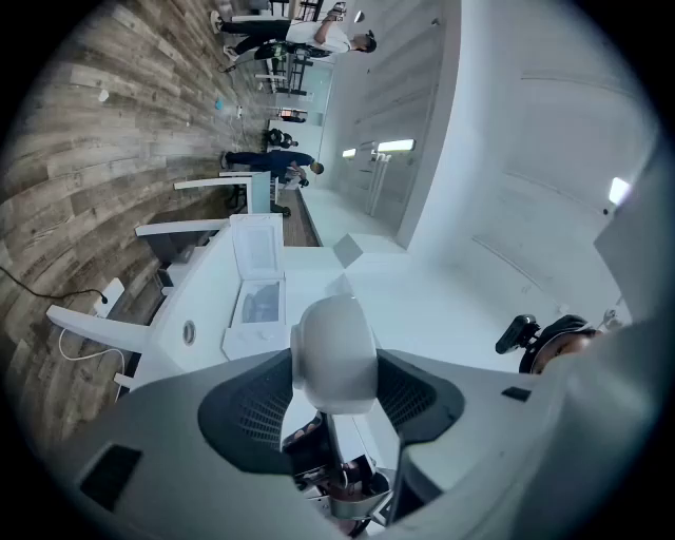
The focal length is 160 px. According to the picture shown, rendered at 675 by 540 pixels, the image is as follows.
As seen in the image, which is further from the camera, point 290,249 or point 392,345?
point 290,249

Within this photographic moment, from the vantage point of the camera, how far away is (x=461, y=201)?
1.247 metres

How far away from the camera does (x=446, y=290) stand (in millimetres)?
1264

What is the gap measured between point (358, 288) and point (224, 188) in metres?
2.452

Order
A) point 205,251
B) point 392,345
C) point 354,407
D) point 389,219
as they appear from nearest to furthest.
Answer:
point 354,407
point 205,251
point 392,345
point 389,219

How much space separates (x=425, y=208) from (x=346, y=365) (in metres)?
1.463

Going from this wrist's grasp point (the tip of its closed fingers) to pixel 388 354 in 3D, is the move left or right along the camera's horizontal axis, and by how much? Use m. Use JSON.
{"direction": "right", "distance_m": 0.026}

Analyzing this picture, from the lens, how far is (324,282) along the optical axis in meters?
1.242

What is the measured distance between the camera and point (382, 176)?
279.9 centimetres

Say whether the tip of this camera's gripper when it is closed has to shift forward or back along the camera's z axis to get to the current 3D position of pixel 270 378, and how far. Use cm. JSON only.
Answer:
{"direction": "back", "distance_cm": 3.6}

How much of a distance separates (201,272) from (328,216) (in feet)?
7.800

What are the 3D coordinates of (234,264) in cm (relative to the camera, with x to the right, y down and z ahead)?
(-50.2, -2.9, 70.3)

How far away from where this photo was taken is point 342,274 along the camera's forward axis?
4.105ft

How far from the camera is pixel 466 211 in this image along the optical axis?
4.351ft

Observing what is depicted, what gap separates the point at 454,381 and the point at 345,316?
7.1cm

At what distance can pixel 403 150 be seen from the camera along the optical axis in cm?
222.8

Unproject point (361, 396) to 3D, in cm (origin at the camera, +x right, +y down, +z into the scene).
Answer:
(1.7, 8.6, 9.2)

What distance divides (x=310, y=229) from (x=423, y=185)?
1.621m

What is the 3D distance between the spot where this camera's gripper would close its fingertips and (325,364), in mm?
24

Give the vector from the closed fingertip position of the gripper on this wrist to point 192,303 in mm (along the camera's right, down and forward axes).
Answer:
(-382, 32, 214)

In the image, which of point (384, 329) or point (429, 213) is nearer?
point (384, 329)

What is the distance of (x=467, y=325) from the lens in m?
0.934

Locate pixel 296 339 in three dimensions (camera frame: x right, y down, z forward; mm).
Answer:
(-29, 49, 106)

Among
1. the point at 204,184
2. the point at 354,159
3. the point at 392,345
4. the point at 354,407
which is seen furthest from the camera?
the point at 354,159

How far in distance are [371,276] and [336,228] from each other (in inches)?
45.75

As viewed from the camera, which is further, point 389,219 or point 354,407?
point 389,219

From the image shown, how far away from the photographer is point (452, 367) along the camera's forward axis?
0.062 metres
